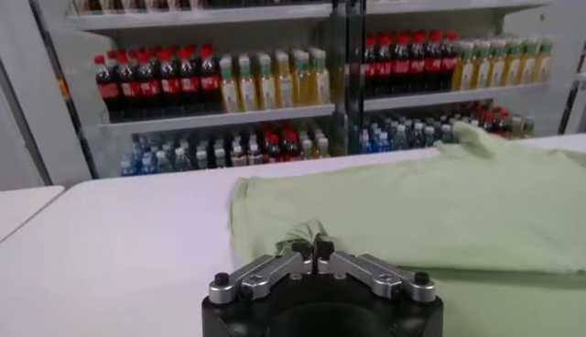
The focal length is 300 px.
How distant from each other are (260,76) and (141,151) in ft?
1.995

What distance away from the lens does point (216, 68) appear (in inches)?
44.77

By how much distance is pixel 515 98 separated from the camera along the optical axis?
1.541 m

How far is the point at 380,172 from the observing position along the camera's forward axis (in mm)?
460

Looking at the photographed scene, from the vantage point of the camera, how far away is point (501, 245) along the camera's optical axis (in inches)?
12.01

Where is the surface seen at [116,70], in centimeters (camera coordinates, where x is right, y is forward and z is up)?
(-63.4, 107.7, 36.7)

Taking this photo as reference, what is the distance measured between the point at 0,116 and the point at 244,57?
58.35 inches

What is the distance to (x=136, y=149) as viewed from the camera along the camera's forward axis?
1.311 m

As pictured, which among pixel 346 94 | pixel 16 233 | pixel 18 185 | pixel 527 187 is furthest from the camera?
pixel 18 185

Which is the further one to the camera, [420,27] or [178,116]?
[420,27]

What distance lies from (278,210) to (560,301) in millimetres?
282

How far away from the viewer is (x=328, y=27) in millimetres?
1186

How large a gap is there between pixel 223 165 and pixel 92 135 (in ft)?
1.596

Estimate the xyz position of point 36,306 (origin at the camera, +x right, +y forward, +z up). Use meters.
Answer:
(-0.228, 0.266, -0.118)

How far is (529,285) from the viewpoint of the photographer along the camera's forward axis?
26.1cm

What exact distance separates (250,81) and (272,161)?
0.328 meters

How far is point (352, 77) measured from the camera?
110.0 centimetres

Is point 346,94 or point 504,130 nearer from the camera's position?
point 346,94

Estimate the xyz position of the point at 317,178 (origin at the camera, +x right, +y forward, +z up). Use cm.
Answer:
(3.6, 45.8, -0.7)

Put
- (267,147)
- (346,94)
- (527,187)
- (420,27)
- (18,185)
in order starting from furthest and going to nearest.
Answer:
(18,185) → (420,27) → (267,147) → (346,94) → (527,187)

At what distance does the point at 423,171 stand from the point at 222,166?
94.3 centimetres

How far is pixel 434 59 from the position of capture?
48.58 inches

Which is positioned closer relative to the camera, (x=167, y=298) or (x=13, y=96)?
(x=167, y=298)
